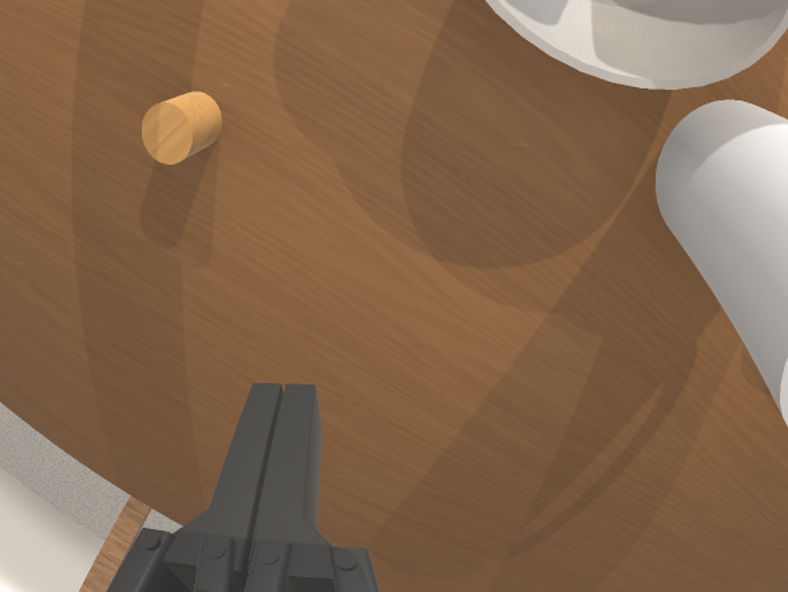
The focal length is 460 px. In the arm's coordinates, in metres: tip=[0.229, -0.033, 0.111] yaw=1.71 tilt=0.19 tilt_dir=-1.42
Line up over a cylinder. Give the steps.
Cylinder: pixel (181, 126)
Spot straight below the gripper: (373, 241)
Error right in the picture ≈ -0.075 m
Error up in the picture ≈ 0.060 m
Picture right, in the arm's axes = (cos(yaw), sin(yaw)) = (cos(1.71), sin(1.71)) = (-0.139, 0.990)
Picture up, in the arm's axes = (-sin(yaw), cos(yaw)) = (-0.990, -0.139)
Move = error right × picture right + error up × picture up = -0.075 × (-0.139, 0.990) + 0.060 × (-0.990, -0.139) = (-0.049, -0.083) m
Target = tip + move = (0.229, -0.033) + (-0.049, -0.083) = (0.180, -0.116) m
Distance to move = √((-0.049)² + (-0.083)²) = 0.096 m
Lined up before moving (within 0.02 m)? 0.096 ≥ 0.02, so no
